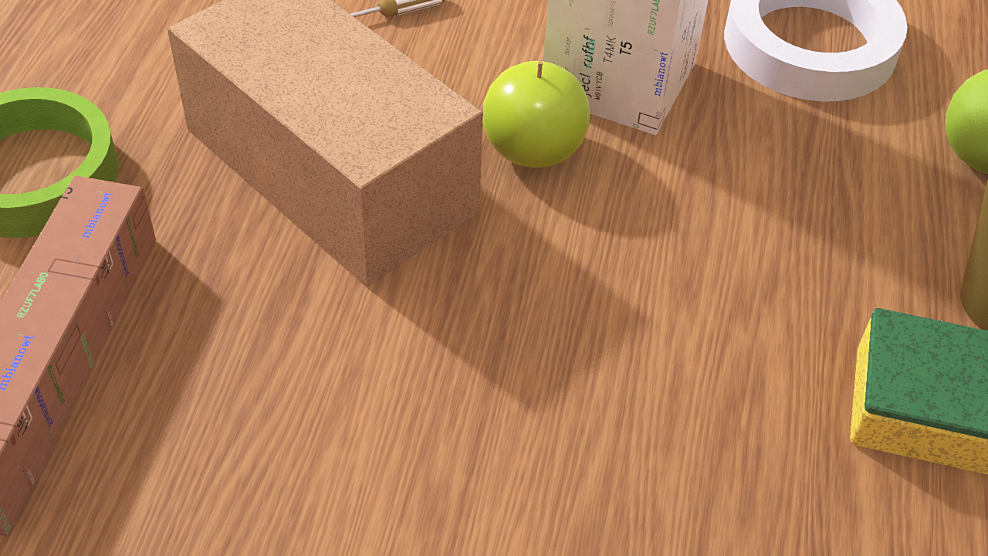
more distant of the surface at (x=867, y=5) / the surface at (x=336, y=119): the surface at (x=867, y=5)
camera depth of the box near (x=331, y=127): 0.654 m
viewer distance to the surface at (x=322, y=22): 0.707 m
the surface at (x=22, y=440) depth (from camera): 0.582 m
